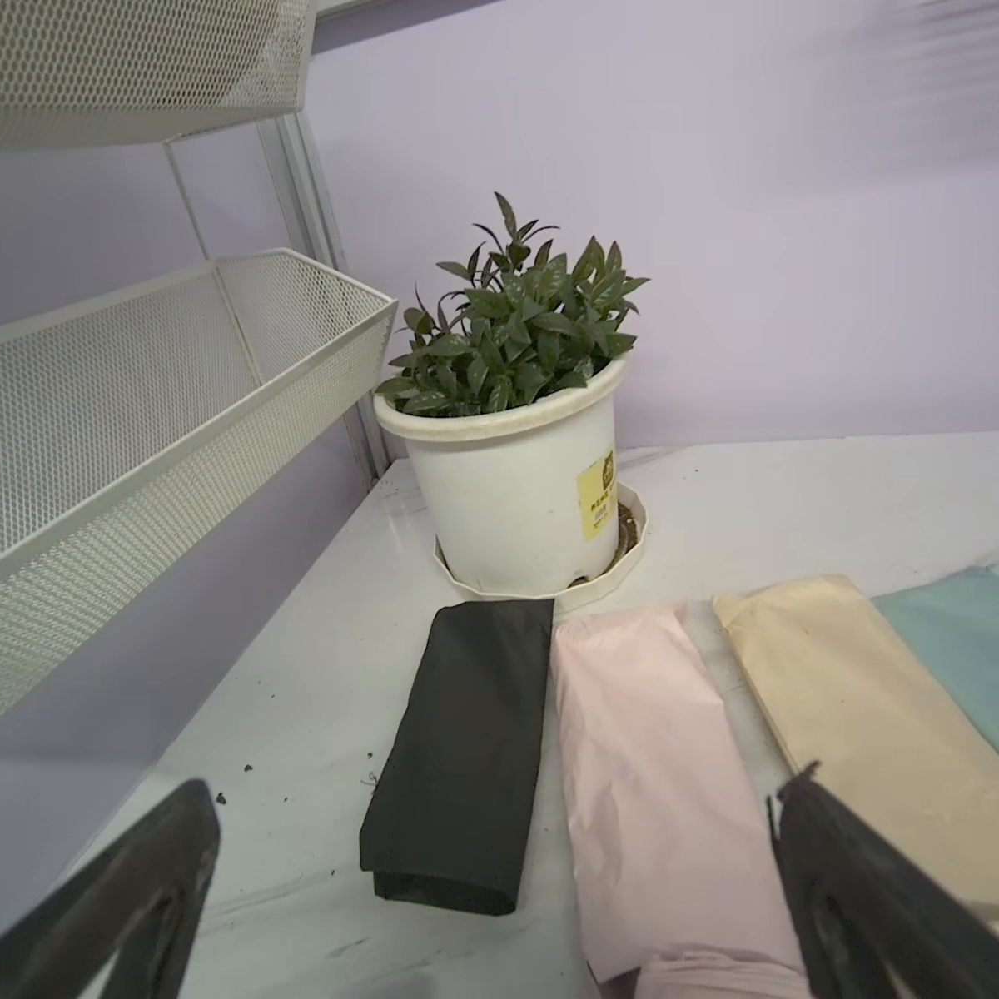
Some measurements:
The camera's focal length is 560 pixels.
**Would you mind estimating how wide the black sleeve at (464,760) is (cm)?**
I'd say 7.5 centimetres.

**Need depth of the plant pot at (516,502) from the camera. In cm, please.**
The camera is 33.1 centimetres from the plant pot at (516,502).

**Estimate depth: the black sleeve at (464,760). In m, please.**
Roughly 0.271 metres from the viewpoint.

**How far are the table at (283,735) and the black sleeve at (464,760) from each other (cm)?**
Approximately 13.2 centimetres.

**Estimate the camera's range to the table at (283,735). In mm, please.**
It's 337 millimetres away.

